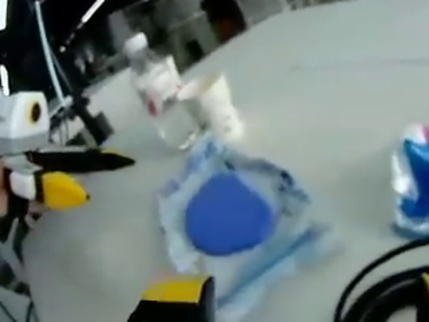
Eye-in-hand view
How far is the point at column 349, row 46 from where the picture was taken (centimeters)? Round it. 46 centimeters.
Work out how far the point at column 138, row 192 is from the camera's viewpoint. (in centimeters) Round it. 40 centimeters.
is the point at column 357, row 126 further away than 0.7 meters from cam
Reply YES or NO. NO.
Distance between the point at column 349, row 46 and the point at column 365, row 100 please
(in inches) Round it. 9 inches.
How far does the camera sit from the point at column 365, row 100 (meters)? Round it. 0.30 meters.
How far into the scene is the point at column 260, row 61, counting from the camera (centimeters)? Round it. 60 centimeters.
